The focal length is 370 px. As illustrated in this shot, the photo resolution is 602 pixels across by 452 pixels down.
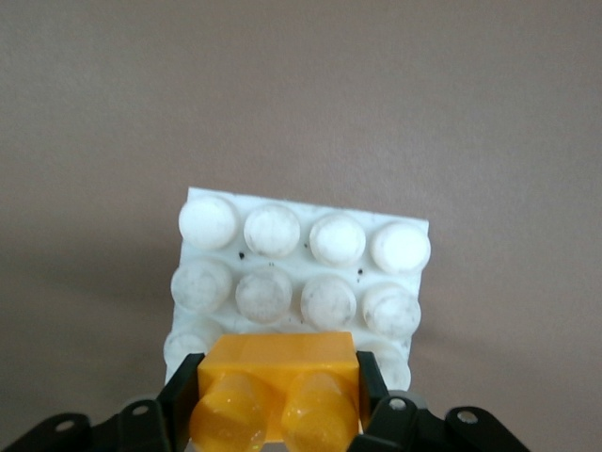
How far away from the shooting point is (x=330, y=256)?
171 millimetres

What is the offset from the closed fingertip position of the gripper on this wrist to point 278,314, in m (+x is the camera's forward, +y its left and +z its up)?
(0.011, 0.002, 0.022)

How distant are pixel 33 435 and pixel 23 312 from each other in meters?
0.126

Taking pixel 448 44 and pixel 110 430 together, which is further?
pixel 448 44

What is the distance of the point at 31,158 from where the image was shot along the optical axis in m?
0.193

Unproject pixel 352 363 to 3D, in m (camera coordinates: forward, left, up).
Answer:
(0.134, -0.018, -0.049)

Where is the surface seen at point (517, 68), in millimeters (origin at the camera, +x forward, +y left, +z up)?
(189, -112, 85)

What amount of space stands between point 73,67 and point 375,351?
0.213 meters

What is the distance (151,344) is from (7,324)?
8.0cm

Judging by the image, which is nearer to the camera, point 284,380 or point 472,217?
point 284,380

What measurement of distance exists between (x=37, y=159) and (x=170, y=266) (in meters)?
0.091

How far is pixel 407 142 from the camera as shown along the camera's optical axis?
0.192m

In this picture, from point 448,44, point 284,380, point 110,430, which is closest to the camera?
point 110,430

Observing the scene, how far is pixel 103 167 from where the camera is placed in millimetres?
193

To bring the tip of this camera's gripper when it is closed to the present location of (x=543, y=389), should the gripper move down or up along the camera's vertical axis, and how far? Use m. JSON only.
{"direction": "down", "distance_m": 0.025}

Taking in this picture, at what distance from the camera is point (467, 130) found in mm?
191

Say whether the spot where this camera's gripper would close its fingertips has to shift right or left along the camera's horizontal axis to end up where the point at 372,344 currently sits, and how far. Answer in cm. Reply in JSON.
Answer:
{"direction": "right", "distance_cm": 4.4}

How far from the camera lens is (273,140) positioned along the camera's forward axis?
0.192m

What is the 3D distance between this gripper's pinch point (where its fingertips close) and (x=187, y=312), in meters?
0.055

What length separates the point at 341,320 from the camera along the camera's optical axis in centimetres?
17.1

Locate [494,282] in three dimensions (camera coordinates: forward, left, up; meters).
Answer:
(0.195, -0.103, -0.028)

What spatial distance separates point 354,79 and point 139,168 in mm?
123

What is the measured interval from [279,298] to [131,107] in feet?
0.418

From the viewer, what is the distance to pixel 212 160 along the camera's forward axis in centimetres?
19.3

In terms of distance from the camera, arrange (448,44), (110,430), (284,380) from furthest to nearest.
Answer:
(448,44)
(284,380)
(110,430)

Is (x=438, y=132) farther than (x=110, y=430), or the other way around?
(x=438, y=132)

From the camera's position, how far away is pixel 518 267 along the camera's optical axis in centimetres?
19.5
